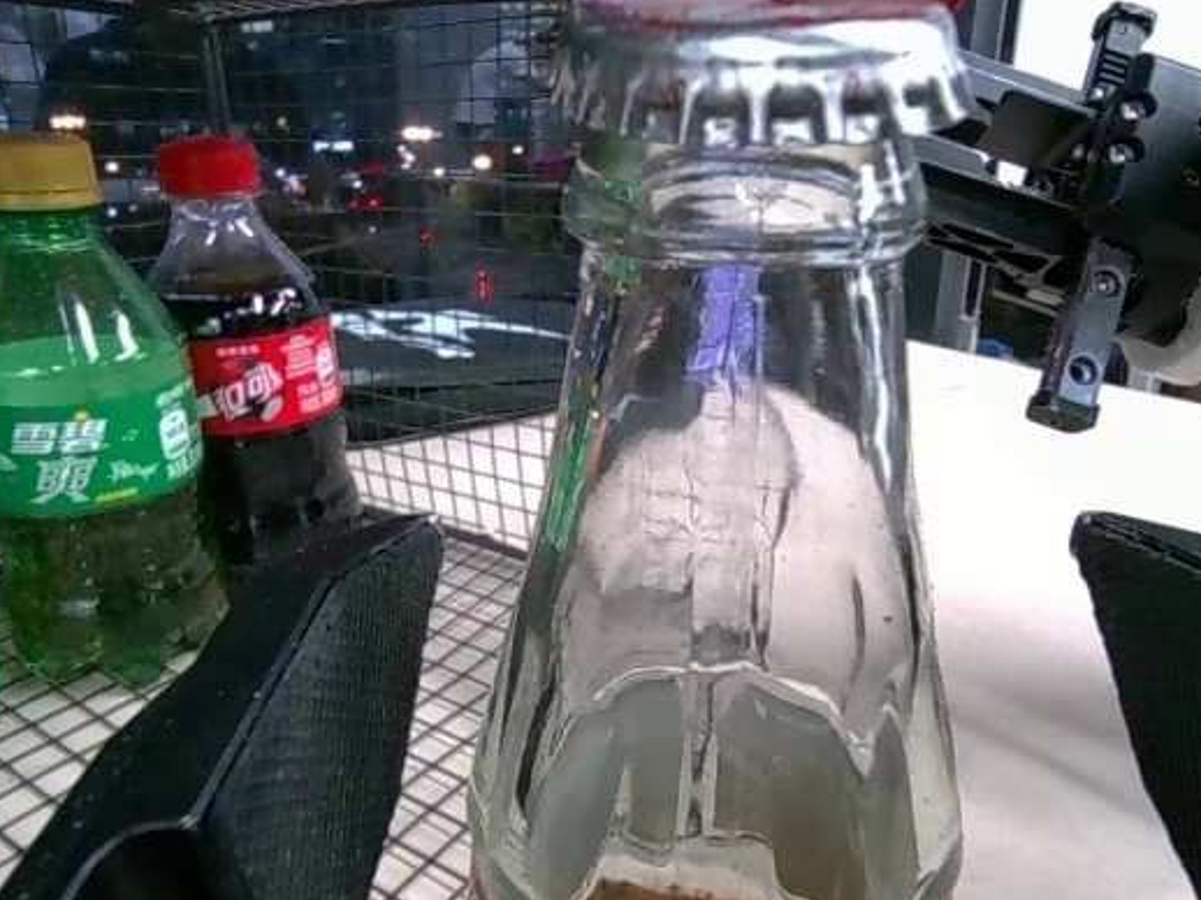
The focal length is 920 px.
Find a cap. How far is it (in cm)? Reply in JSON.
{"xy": [8, 170], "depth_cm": 23.0}
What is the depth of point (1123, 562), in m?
0.092
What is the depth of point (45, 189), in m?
0.236
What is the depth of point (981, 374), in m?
0.642
